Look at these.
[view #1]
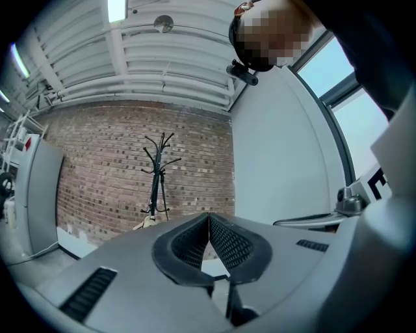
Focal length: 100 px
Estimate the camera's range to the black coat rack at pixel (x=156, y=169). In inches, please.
30.1 inches

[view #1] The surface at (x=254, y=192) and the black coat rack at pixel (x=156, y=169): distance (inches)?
38.9 inches

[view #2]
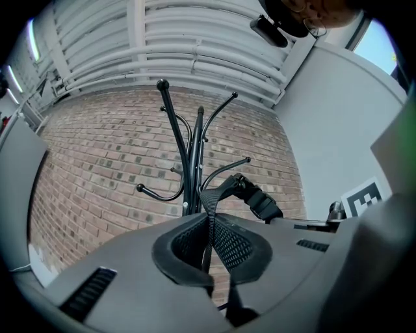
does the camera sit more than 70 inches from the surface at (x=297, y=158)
No

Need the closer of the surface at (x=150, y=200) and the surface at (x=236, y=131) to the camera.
The surface at (x=150, y=200)

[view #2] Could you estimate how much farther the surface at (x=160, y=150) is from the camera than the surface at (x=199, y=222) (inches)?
18.5 inches

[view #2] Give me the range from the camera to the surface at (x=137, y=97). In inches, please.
29.2 inches

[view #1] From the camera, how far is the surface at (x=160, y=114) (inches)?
49.3 inches

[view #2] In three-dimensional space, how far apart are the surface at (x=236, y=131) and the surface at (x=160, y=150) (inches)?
23.1 inches

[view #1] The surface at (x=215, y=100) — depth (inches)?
50.2 inches

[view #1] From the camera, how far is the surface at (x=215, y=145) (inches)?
54.2 inches

